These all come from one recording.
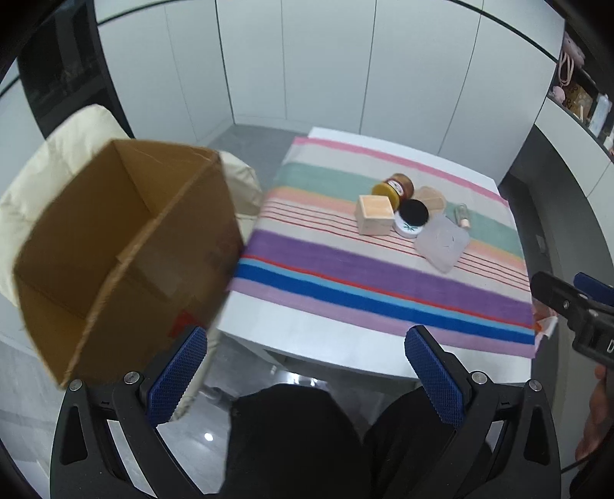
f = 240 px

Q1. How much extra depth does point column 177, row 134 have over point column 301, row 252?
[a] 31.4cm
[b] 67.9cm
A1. [b] 67.9cm

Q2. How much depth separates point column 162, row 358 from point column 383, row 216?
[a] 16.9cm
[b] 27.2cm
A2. [b] 27.2cm

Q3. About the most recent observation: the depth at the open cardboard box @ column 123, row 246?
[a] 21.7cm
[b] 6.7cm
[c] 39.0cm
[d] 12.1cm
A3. [c] 39.0cm

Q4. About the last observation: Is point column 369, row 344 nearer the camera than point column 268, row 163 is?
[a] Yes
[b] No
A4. [a] Yes

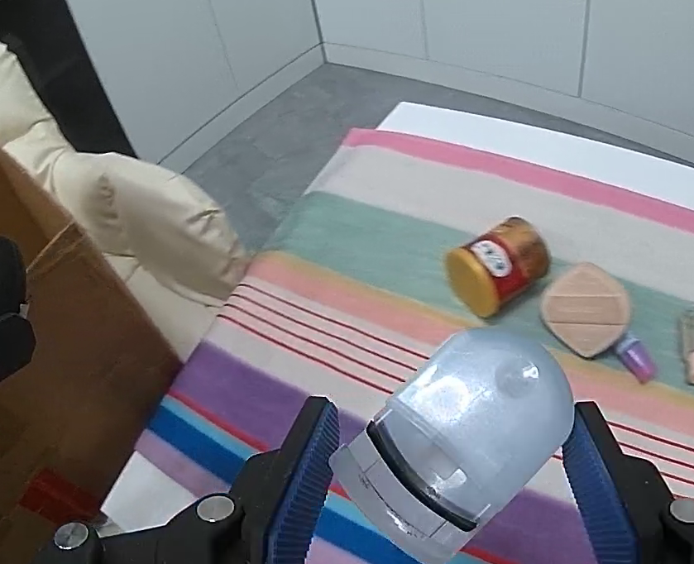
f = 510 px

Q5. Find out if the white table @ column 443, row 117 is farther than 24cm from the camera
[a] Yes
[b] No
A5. [a] Yes

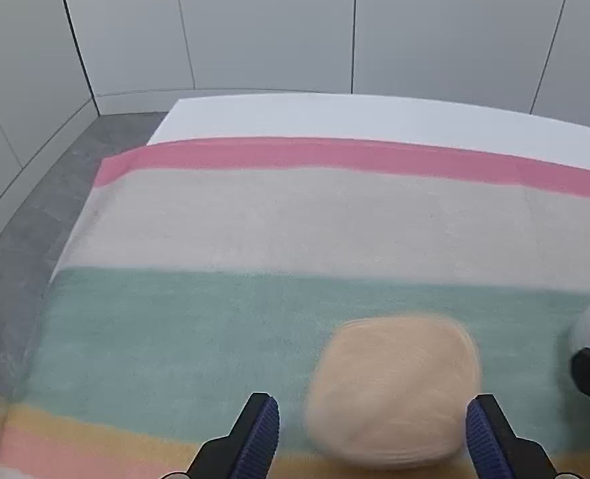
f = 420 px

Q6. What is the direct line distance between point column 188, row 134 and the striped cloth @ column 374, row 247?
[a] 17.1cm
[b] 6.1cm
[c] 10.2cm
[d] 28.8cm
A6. [a] 17.1cm

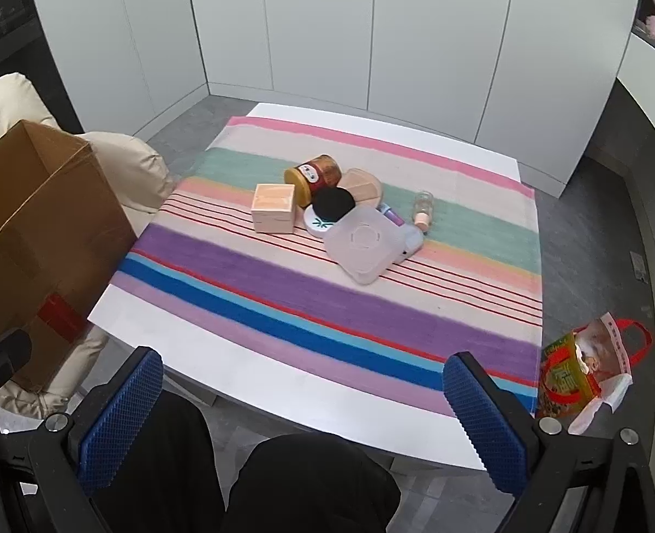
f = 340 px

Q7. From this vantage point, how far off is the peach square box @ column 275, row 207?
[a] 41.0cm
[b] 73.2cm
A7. [a] 41.0cm

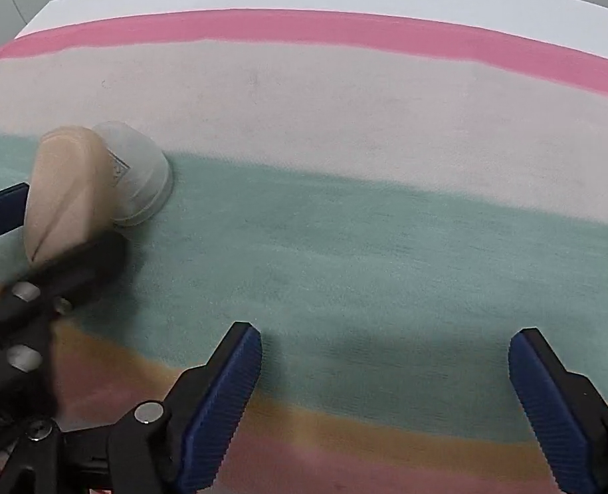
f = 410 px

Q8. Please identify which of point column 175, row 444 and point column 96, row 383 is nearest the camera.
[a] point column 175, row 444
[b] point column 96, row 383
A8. [a] point column 175, row 444

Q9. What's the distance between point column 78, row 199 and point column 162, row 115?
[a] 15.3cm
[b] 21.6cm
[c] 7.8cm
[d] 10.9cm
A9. [c] 7.8cm

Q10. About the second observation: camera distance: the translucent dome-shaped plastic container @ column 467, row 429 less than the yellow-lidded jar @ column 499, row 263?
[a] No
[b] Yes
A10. [b] Yes

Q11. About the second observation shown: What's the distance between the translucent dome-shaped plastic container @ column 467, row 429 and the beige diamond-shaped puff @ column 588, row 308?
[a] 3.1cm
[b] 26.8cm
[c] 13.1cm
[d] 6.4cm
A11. [b] 26.8cm

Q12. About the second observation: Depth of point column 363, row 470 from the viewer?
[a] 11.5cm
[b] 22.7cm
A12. [a] 11.5cm

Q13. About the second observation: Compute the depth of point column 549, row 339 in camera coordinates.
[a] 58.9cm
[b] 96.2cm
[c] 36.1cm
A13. [c] 36.1cm

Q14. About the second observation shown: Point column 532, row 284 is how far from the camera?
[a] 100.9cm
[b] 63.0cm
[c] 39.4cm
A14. [c] 39.4cm

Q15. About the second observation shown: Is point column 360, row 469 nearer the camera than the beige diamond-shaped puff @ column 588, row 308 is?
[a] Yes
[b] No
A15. [a] Yes

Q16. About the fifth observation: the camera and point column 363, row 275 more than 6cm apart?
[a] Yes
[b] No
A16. [a] Yes

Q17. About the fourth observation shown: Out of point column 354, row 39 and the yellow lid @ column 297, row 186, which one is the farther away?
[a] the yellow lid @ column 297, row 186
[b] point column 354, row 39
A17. [b] point column 354, row 39

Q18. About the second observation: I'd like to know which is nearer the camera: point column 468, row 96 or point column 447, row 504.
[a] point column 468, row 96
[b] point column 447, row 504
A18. [b] point column 447, row 504

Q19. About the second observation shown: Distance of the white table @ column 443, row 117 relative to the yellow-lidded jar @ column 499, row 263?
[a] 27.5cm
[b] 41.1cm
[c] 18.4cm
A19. [a] 27.5cm

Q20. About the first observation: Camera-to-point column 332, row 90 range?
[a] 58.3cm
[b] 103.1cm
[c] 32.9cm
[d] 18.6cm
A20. [b] 103.1cm

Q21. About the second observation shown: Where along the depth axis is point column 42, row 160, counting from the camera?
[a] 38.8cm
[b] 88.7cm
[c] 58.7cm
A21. [c] 58.7cm

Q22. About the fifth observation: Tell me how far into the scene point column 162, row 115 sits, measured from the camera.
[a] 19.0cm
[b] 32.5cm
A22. [a] 19.0cm

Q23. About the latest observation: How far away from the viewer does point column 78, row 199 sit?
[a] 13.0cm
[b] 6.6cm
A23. [a] 13.0cm

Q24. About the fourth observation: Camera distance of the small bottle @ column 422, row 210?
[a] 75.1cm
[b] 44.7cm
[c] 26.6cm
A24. [b] 44.7cm

